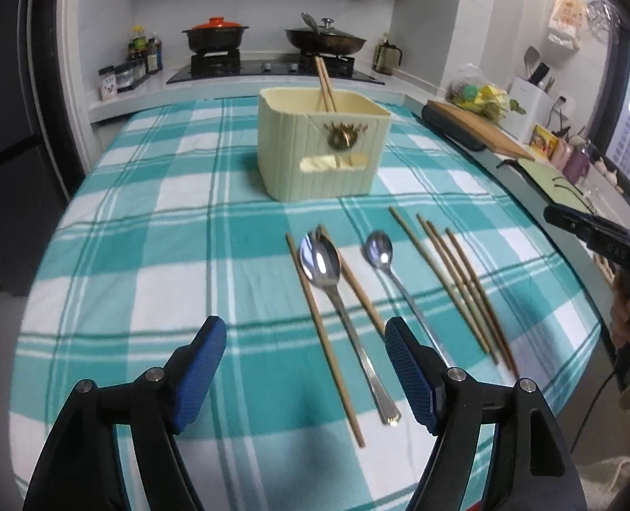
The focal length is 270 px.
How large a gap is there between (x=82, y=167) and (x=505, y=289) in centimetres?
102.8

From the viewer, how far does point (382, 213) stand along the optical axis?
35.5cm

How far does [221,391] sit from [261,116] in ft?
1.048

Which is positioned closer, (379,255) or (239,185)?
(379,255)

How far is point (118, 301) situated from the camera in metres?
0.210

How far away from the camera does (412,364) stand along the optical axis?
0.085 metres

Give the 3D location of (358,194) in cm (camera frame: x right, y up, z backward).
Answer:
(6.3, 8.8, -37.2)

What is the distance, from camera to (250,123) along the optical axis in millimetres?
519

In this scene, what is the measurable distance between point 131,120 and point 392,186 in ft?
2.198

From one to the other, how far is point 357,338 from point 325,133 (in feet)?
0.720

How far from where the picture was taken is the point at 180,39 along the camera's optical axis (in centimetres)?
78.1

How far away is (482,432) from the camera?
165mm

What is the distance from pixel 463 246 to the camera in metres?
0.334

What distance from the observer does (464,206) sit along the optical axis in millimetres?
406

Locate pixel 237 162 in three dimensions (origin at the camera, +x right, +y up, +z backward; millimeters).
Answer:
(-124, 151, -400)

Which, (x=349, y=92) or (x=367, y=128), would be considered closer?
(x=367, y=128)

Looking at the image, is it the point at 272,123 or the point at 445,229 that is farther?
the point at 445,229

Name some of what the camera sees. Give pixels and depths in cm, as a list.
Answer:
- large spoon (320, 262): 26.1 cm
- small spoon (381, 248): 28.4 cm
- teal checked cloth (155, 268): 24.5 cm
- cream utensil holder (320, 148): 29.4 cm
